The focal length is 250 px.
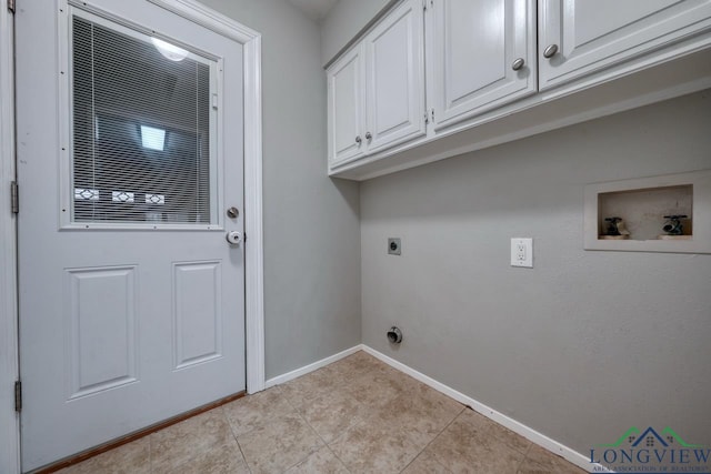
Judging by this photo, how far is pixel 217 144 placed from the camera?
1332 millimetres

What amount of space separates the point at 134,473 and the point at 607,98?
2.18m

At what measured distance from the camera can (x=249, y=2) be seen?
4.64ft

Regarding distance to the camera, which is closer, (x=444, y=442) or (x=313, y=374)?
(x=444, y=442)

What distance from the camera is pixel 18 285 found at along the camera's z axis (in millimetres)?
923

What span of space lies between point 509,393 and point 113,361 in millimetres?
1802

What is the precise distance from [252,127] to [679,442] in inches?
86.0

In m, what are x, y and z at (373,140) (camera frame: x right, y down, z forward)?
(0.10, -0.53, 1.38)

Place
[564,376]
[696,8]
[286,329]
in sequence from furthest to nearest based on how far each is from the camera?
[286,329] → [564,376] → [696,8]

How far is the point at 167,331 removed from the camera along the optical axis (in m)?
1.20

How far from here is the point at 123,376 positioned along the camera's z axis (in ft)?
3.64

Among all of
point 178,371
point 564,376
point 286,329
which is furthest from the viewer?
point 286,329

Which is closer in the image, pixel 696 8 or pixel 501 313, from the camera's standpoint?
pixel 696 8

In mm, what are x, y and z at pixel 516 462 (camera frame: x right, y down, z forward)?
(640, 900, 991)

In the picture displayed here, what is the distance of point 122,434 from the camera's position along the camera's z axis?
110cm

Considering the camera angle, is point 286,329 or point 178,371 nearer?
point 178,371

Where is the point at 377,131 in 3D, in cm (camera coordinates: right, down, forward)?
(12, -57, 135)

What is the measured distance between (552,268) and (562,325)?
24 cm

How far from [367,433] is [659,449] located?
104 centimetres

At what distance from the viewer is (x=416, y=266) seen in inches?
62.1

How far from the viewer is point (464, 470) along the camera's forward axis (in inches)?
37.9

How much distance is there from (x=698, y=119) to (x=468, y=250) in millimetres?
843

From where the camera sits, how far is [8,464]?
907 mm
